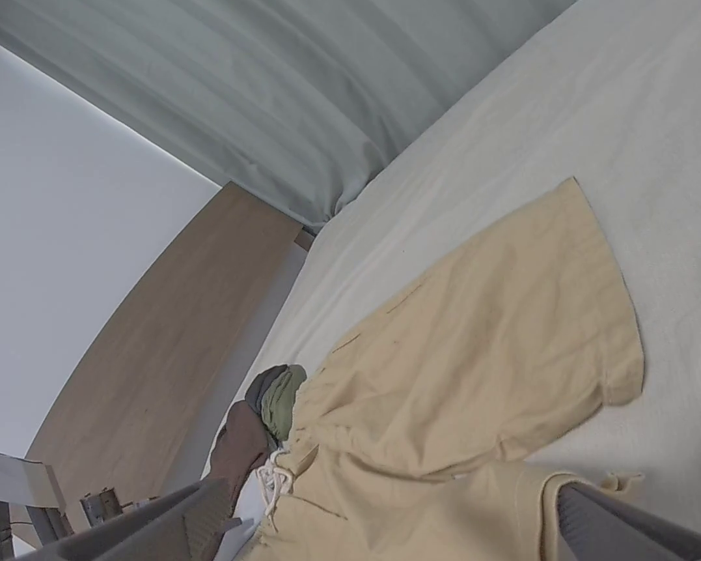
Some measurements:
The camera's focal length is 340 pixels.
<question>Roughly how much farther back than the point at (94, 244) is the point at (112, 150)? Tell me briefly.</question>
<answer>Close to 0.205 m.</answer>
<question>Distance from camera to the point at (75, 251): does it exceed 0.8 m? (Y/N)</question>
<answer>Y.</answer>
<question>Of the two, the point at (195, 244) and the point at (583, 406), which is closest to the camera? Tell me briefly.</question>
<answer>It looks like the point at (583, 406) is nearer.</answer>
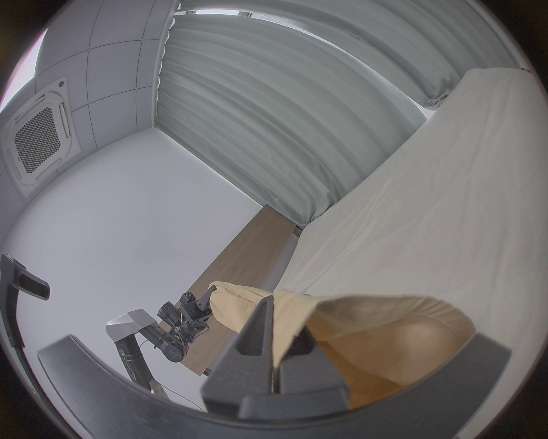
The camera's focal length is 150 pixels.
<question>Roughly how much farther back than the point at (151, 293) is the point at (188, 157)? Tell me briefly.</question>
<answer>Close to 0.793 m.</answer>
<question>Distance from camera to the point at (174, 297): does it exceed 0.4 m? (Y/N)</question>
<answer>Y.</answer>
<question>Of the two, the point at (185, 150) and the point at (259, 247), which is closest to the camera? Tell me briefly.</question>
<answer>It looks like the point at (259, 247) is nearer.</answer>
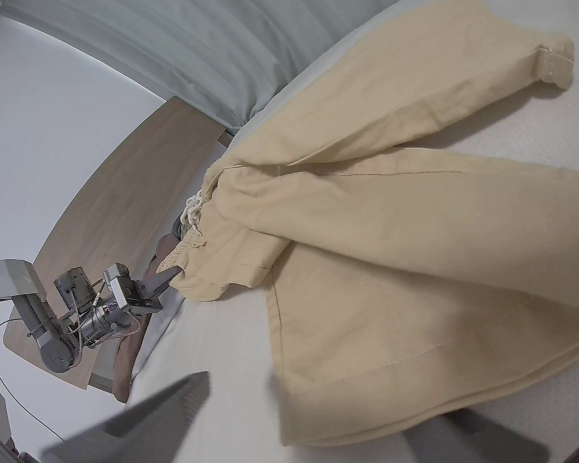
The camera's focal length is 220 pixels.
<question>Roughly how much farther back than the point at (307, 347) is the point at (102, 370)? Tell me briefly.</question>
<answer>Close to 0.500 m.</answer>
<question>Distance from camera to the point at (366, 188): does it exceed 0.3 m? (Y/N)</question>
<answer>N.</answer>
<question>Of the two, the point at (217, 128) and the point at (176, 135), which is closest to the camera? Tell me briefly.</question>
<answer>It looks like the point at (176, 135) is nearer.</answer>
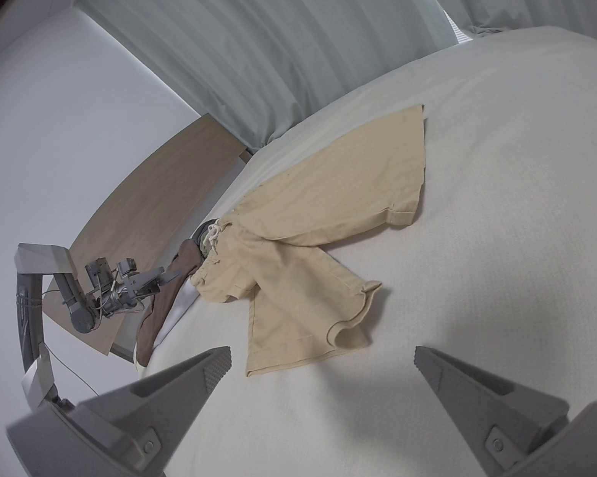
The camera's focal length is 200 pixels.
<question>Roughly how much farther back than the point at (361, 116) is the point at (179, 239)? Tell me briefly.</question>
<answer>Close to 0.552 m.</answer>
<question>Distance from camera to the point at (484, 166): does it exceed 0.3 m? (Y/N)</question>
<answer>N.</answer>
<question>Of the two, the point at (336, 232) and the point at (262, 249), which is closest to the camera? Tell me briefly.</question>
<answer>It looks like the point at (336, 232) is nearer.</answer>
